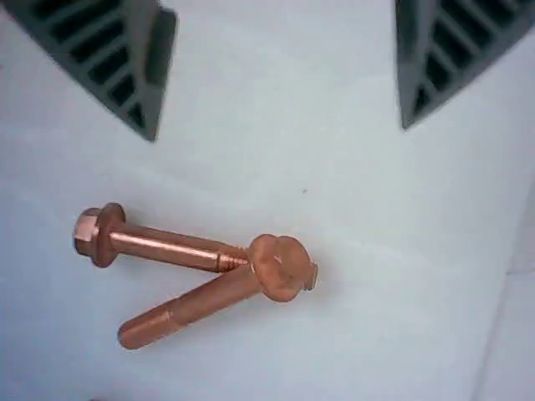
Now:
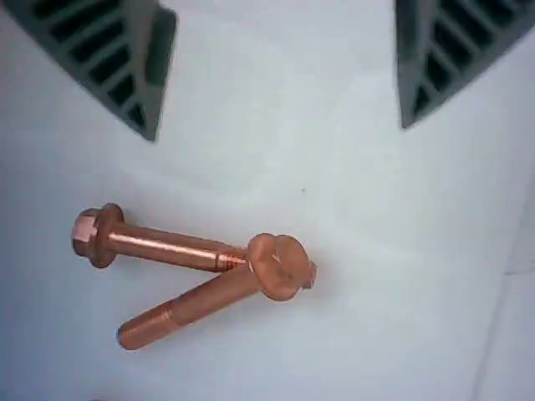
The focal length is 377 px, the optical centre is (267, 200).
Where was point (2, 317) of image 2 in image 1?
[2, 318]
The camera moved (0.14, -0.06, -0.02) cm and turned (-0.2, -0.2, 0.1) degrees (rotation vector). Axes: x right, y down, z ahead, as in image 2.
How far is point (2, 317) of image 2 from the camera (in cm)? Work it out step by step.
In image 1: (2, 318)
Lens distortion: small
Without the rotation = (2, 318) rotated by (0.2, 0.2, -0.1) degrees = (4, 317)
Disparity in x = 4 - 2 = 2 px, too small to triangulate
Estimated depth ≈ 21.8 cm
